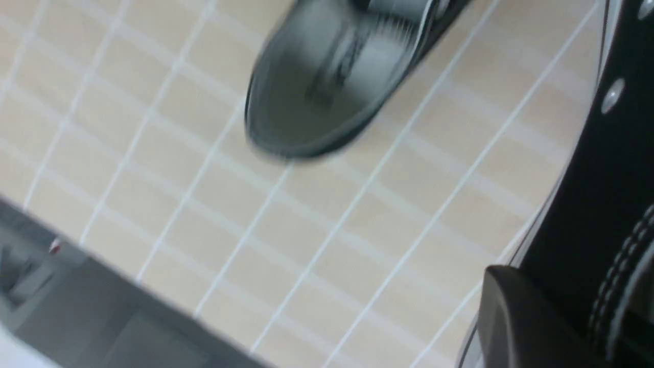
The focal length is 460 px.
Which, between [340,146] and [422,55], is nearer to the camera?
[422,55]

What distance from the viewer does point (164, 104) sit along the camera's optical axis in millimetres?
304

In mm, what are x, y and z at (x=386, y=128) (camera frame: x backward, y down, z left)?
(-290, -40, -31)

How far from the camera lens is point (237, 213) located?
312 millimetres

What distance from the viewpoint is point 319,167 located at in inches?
11.79

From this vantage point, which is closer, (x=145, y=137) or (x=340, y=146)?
(x=340, y=146)

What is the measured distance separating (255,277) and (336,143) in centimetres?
13.4

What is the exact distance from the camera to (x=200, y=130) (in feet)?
0.998

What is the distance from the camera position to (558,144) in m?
0.278

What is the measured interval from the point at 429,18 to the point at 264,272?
200mm

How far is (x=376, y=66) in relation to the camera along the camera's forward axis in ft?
0.849

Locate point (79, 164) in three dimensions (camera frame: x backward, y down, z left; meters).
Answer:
(-0.320, -0.019, 0.177)

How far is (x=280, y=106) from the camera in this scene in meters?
0.258

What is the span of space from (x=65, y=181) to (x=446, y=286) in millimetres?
271

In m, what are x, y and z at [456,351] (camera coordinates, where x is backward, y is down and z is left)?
(-0.312, 0.107, -0.080)

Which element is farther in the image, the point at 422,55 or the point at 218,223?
the point at 218,223

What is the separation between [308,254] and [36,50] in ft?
0.743

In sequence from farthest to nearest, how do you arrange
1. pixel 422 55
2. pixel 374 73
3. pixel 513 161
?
pixel 513 161 > pixel 374 73 > pixel 422 55

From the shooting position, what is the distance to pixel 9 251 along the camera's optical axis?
0.488m

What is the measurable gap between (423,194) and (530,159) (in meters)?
0.066

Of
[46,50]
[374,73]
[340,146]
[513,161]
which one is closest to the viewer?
[340,146]

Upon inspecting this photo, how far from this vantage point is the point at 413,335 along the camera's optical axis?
0.088 metres

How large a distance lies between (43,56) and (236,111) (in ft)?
0.447
